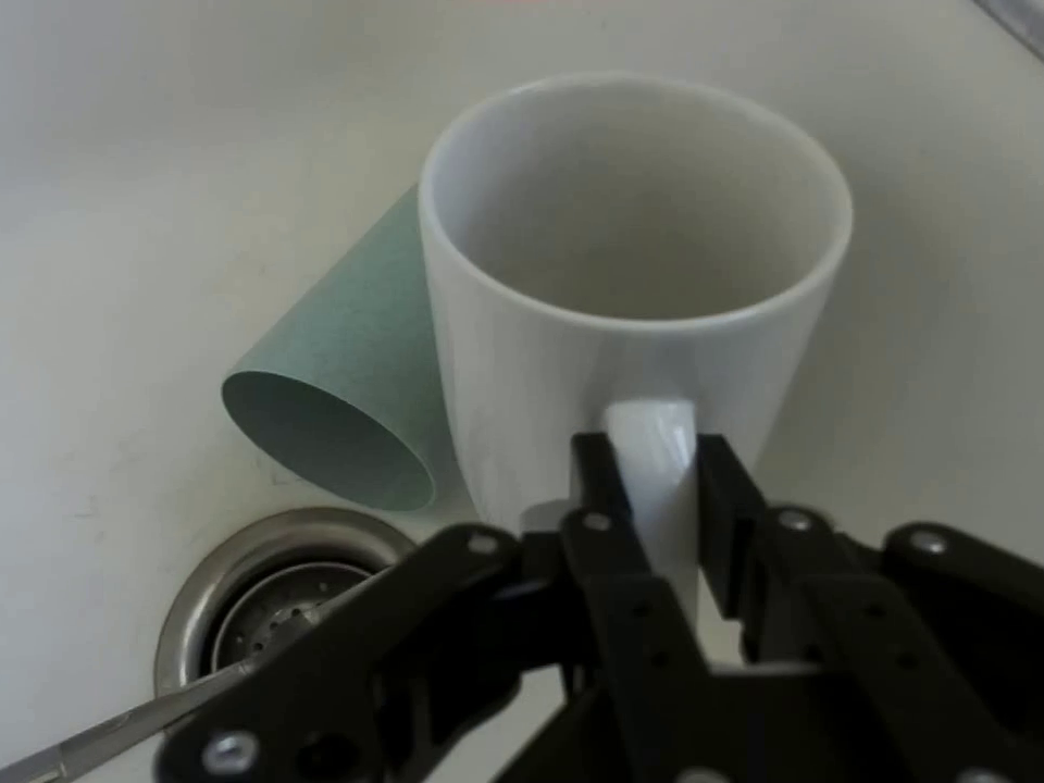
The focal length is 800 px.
From the image, the width of the drain at (x=312, y=550) is estimated at 4 cm.
The 3D distance between the drain at (x=312, y=550) and the white mug at (x=636, y=204) comes to 19 cm.
